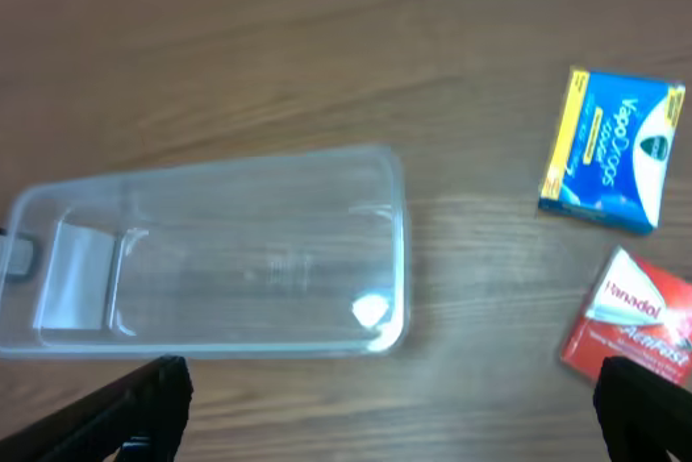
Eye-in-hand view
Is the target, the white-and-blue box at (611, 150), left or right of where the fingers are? right
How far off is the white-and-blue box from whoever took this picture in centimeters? 31.1
